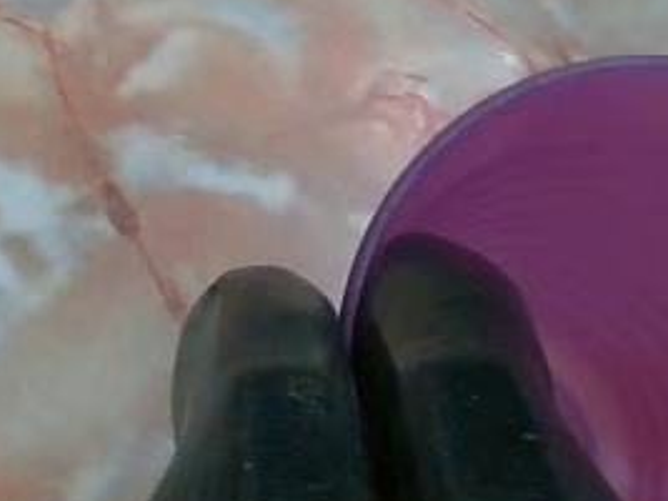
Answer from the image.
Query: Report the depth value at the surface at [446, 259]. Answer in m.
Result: approx. 0.096 m
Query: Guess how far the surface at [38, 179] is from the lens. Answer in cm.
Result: approx. 19.7 cm
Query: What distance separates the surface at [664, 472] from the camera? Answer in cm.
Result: approx. 15.5 cm
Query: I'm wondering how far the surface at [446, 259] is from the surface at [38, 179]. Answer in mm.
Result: approx. 124 mm
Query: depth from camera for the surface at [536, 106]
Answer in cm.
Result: approx. 11.6 cm
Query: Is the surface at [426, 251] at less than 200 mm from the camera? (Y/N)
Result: Y
